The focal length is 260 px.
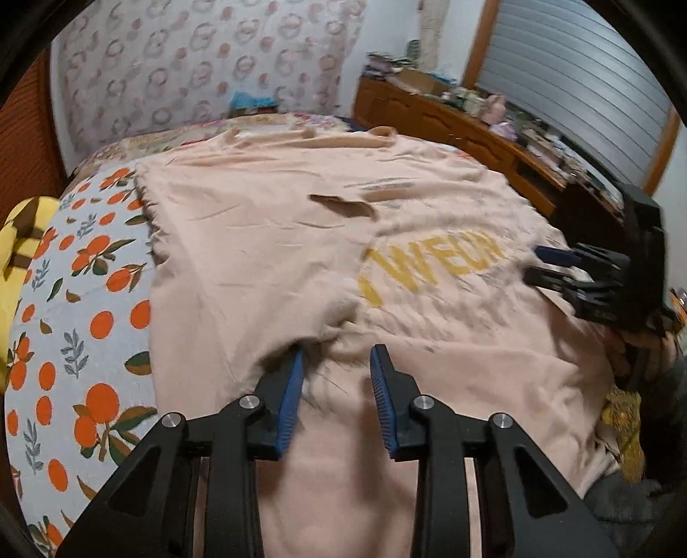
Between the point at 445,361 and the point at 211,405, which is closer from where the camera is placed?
the point at 211,405

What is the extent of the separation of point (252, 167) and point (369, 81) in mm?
2058

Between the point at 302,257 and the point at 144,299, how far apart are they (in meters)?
0.105

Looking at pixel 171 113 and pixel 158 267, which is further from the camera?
pixel 171 113

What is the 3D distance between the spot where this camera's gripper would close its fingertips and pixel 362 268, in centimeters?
6.6

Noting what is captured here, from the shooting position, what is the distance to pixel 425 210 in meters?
0.234

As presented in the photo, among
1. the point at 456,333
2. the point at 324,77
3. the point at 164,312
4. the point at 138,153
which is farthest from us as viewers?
the point at 324,77

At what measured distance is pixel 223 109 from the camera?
142.9 cm

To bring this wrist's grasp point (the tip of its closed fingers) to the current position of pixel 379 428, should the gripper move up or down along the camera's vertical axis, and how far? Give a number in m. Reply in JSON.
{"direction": "down", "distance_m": 0.030}

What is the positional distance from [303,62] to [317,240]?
2.010 meters

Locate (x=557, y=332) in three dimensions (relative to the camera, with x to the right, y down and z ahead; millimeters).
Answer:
(192, 39, 169)

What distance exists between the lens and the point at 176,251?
5.62 inches

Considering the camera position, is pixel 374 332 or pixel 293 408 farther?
pixel 374 332

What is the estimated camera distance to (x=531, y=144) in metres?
1.090

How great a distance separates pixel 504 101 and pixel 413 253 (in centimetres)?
170.5

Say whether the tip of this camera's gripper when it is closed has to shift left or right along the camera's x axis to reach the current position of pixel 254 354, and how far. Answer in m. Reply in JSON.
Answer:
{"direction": "left", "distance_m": 0.037}

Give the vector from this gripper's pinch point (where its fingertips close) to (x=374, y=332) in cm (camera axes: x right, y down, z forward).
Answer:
(2.1, -1.1, 1.0)

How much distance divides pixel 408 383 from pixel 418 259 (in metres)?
0.120

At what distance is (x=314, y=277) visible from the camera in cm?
15.4

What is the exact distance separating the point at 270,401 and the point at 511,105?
197.9 centimetres

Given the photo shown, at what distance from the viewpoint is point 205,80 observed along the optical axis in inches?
47.48

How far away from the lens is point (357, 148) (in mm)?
304

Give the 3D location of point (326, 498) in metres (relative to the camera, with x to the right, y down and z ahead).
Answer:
(-0.004, 0.089, 0.086)

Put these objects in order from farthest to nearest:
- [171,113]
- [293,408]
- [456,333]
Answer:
[171,113]
[456,333]
[293,408]

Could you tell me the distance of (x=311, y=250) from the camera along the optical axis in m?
0.169

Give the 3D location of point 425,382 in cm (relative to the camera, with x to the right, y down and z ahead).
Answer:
(4.6, 4.9, 12.6)

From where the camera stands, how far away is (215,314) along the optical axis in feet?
0.405
